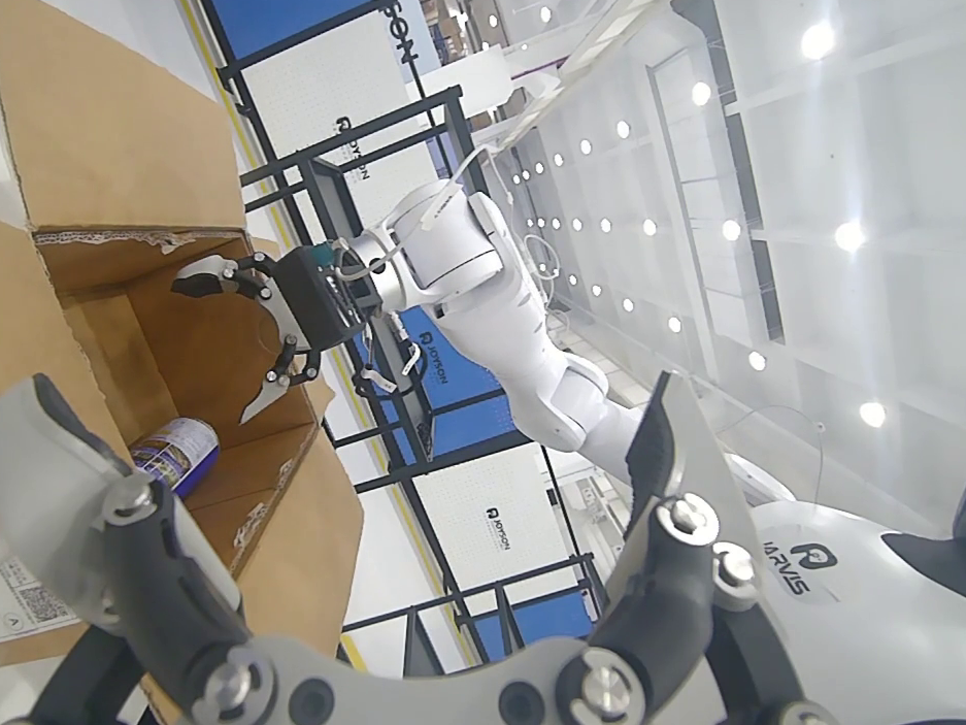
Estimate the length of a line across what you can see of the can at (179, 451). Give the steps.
True size ≈ 5.9 cm
Opposite edges: (157, 432), (206, 473)
Apparent size = sqrt((206 - 157)^2 + (473 - 432)^2) = 64 px
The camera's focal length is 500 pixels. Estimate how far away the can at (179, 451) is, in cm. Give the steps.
Depth = focal length * true size / apparent size = 500 * 5.9 / 64 = 46.1 cm
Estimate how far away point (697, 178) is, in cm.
502.9
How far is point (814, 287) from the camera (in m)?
4.403
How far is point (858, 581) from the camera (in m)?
0.384
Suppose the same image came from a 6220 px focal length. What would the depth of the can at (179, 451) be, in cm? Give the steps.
Depth = focal length * true size / apparent size = 6220 * 5.9 / 64 = 573.4 cm
